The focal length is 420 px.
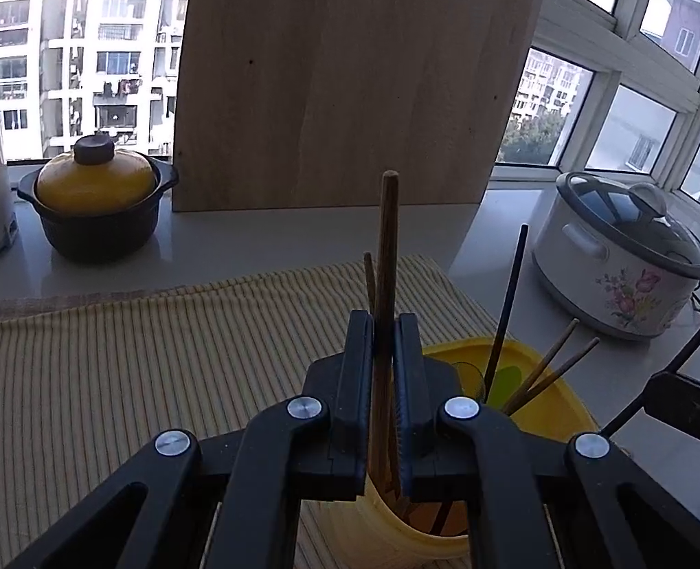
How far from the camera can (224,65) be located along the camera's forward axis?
1.464ft

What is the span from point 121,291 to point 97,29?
35.9 centimetres

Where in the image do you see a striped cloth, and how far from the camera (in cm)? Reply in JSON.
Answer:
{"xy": [69, 389], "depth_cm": 29.8}

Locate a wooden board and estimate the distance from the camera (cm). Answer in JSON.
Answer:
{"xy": [344, 59], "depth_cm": 50.4}

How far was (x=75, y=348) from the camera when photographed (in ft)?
1.081

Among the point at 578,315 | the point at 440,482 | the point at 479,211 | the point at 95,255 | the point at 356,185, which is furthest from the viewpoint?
the point at 479,211

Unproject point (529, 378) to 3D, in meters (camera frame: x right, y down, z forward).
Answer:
(0.107, 0.060, 0.238)

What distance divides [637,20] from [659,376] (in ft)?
3.627

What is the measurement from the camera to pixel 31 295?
0.359 m

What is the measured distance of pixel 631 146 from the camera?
3.985ft

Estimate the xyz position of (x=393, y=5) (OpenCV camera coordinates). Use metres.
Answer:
(0.055, -0.372, 0.477)

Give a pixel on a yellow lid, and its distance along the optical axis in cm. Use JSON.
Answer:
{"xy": [97, 203], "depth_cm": 37.8}

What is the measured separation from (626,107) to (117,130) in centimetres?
136.4

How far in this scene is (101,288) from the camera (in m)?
0.401

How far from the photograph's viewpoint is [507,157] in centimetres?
92.5

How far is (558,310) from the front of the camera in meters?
0.553

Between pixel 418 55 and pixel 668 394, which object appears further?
pixel 418 55

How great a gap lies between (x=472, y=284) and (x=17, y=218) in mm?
633

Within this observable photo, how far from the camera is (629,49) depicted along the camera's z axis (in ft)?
2.509

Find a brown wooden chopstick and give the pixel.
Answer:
(389, 231)

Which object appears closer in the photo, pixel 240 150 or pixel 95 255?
pixel 95 255
